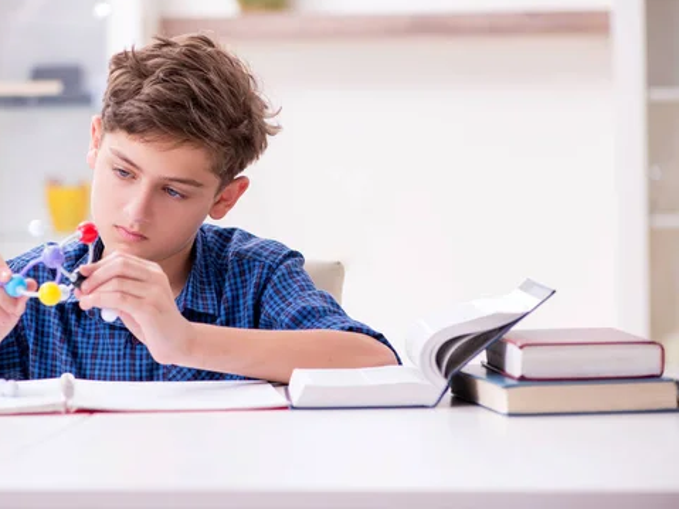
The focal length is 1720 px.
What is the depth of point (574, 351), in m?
2.153
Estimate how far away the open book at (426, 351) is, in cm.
219.5
